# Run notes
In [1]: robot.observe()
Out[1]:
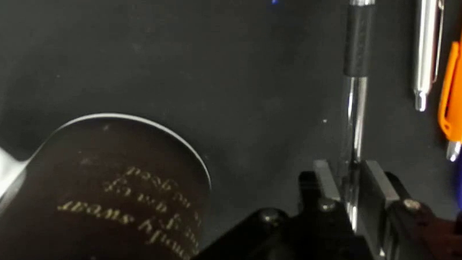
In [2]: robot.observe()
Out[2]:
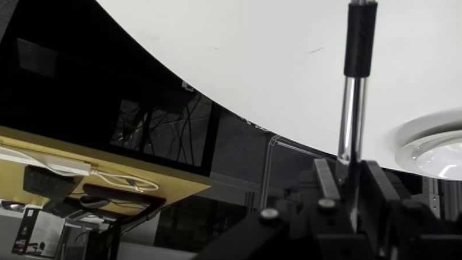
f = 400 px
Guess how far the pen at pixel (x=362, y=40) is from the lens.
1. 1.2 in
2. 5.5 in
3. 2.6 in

2. 5.5 in

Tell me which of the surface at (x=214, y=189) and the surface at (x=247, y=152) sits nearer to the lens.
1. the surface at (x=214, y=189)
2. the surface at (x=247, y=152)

2. the surface at (x=247, y=152)

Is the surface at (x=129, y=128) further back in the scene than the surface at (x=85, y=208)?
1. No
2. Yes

2. Yes

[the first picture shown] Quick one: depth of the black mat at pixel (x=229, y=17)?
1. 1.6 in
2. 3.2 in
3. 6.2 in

3. 6.2 in

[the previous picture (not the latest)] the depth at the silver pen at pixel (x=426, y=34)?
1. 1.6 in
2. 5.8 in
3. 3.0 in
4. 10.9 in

2. 5.8 in

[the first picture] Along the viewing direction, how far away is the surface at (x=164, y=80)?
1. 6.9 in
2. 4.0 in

1. 6.9 in

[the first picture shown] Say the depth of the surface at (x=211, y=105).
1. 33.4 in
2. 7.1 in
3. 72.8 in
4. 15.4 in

2. 7.1 in

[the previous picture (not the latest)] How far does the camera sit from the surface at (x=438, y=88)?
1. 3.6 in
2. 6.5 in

2. 6.5 in

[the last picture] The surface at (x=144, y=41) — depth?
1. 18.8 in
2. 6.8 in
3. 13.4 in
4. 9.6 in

1. 18.8 in

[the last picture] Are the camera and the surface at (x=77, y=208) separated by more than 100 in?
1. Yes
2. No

2. No

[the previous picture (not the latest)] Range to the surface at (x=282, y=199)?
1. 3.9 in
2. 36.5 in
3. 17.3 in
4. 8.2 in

4. 8.2 in

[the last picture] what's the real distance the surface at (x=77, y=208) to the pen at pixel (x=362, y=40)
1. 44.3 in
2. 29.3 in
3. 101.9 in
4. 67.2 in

4. 67.2 in

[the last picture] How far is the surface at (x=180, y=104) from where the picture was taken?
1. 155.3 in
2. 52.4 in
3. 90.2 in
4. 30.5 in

2. 52.4 in

